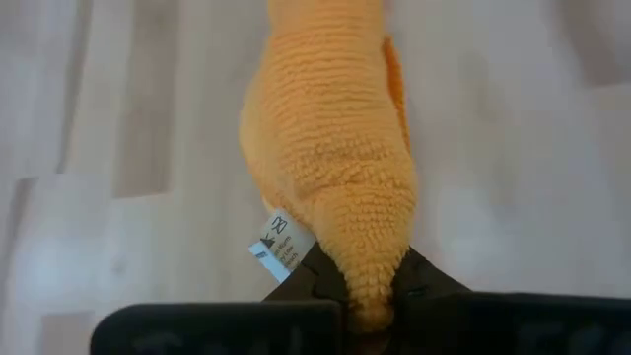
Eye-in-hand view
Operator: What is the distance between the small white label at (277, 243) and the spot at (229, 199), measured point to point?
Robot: around 4.3 in
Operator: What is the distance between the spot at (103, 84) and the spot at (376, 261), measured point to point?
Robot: around 10.9 in
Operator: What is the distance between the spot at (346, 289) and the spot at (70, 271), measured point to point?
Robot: around 9.2 in
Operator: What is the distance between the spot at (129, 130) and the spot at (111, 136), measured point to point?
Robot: around 0.6 in
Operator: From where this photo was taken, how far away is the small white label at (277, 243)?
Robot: around 4.2 in
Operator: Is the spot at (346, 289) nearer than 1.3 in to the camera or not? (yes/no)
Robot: no
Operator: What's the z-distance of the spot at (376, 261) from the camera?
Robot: around 2.9 in
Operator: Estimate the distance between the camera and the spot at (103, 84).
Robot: around 10.0 in
